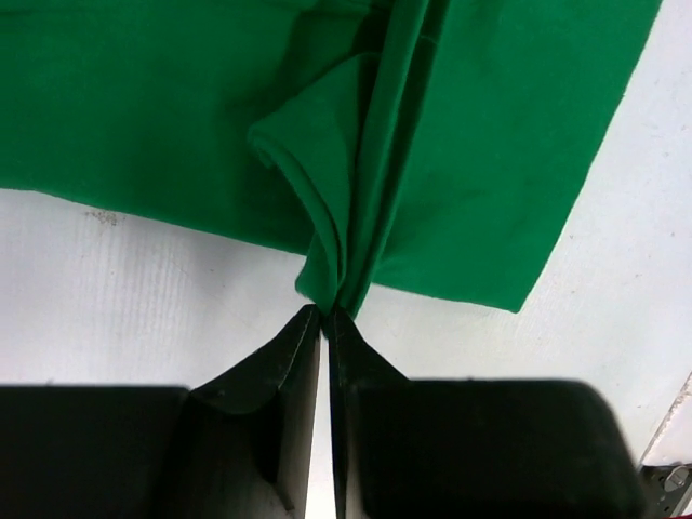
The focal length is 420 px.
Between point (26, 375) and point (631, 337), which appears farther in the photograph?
point (631, 337)

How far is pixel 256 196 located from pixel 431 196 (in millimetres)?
77

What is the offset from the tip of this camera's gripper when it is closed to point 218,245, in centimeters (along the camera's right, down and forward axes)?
(-5.0, -2.6, 4.1)

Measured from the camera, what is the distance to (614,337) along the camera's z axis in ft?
0.99

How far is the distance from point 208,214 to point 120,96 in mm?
51

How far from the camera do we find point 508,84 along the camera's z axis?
0.601 feet

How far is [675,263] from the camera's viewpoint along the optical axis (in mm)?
292

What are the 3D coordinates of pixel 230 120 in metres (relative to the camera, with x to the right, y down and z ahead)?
(-0.042, -0.055, 0.160)

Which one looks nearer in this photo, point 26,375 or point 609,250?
point 26,375

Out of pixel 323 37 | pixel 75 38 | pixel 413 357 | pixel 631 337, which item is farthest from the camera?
pixel 631 337

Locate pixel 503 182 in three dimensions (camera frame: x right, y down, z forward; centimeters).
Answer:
(7.7, -4.0, 20.0)

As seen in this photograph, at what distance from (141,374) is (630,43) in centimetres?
27.9

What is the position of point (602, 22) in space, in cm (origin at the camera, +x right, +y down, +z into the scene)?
(11.7, -10.9, 18.7)

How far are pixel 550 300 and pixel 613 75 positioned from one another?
13.2 cm

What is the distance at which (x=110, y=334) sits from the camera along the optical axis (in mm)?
189

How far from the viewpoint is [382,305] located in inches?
9.02

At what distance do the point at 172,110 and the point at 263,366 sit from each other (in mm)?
110

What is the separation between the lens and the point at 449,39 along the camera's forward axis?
16.6 centimetres

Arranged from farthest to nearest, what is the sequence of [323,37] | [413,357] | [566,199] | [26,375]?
[413,357]
[566,199]
[26,375]
[323,37]

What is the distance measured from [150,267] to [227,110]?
7.6cm

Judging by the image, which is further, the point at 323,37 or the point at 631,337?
the point at 631,337

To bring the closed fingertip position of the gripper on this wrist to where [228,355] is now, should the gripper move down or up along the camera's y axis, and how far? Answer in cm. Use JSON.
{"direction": "down", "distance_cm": 2.8}

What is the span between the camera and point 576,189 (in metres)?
0.22

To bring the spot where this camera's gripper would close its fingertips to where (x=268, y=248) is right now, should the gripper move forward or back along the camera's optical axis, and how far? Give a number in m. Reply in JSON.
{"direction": "forward", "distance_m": 0.048}

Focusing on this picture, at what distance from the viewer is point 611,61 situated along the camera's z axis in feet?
0.64

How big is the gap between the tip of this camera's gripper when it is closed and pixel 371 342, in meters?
0.09

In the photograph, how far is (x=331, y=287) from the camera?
151mm
